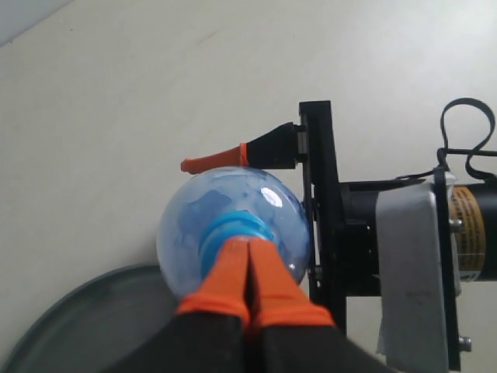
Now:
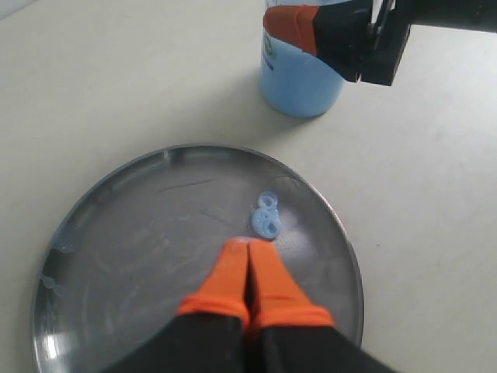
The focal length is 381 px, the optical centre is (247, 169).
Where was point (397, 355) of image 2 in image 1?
out of view
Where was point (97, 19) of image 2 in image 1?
out of view
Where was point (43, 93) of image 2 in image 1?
out of view
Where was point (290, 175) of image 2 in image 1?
hidden
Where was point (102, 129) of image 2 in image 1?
[20, 241]
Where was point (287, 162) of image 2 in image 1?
hidden
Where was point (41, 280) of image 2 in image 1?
out of view
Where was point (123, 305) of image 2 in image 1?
out of view
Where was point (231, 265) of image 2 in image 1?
on the gripper
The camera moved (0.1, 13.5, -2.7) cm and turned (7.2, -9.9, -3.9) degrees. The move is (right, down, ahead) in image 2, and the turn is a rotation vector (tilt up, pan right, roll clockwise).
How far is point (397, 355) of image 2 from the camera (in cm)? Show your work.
Match in image 1: out of view, so can't triangulate
Depth by eye ≈ 30.4 cm
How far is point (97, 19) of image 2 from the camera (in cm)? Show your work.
Match in image 1: out of view, so can't triangulate
Depth by eye ≈ 44.1 cm
